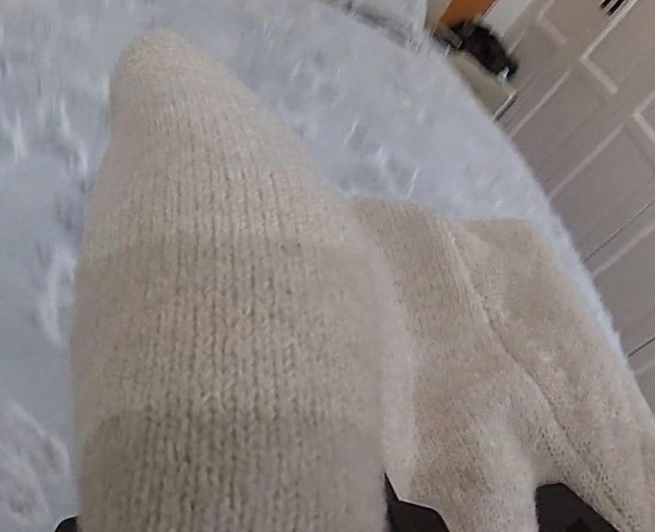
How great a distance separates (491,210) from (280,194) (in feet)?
2.947

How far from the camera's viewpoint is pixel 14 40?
20.92 inches

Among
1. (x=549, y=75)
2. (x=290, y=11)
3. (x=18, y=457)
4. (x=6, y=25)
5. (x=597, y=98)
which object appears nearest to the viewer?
(x=18, y=457)

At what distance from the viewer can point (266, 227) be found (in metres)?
0.105

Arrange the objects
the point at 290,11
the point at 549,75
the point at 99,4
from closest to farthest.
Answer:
the point at 99,4
the point at 290,11
the point at 549,75

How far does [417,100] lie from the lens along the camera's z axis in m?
1.133

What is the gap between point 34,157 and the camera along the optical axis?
42.7cm

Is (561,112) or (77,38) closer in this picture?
(77,38)

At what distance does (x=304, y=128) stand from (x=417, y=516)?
0.693 m

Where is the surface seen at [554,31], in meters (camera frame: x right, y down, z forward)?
(1.139, -1.168, 2.054)

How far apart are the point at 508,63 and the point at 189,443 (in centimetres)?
255.1

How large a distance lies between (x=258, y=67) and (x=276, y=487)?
32.25 inches

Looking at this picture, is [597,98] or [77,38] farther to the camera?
[597,98]

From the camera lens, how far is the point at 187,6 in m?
0.849

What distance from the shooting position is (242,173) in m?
0.114

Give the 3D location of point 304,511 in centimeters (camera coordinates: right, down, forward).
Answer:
(-0.3, 4.1, 7.6)

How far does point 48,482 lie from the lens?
25.7 cm

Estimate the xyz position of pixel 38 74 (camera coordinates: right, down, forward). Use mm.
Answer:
(-344, -255, 508)

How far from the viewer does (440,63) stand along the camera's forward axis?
5.174ft

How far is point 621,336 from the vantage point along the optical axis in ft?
5.214

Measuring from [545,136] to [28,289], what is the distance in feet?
7.231

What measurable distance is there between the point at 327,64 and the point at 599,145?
1.400 meters
